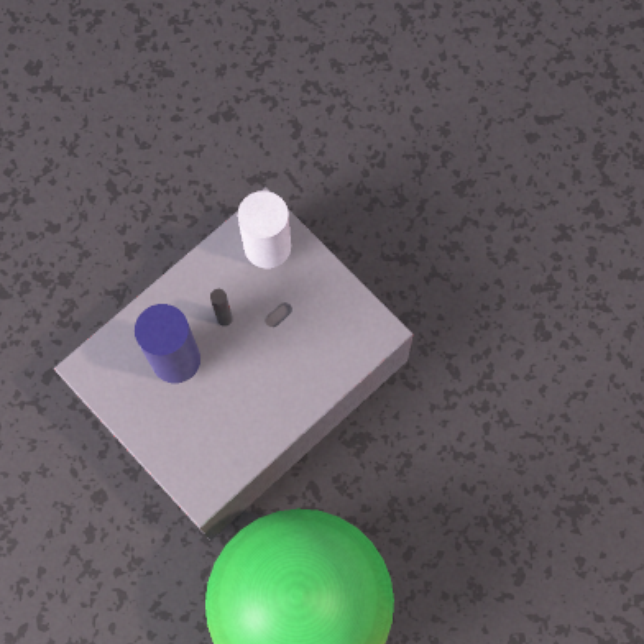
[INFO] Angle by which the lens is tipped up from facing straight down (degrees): 18
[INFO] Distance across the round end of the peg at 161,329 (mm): 18
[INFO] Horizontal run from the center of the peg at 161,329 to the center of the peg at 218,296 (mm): 24
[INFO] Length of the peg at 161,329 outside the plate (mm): 36
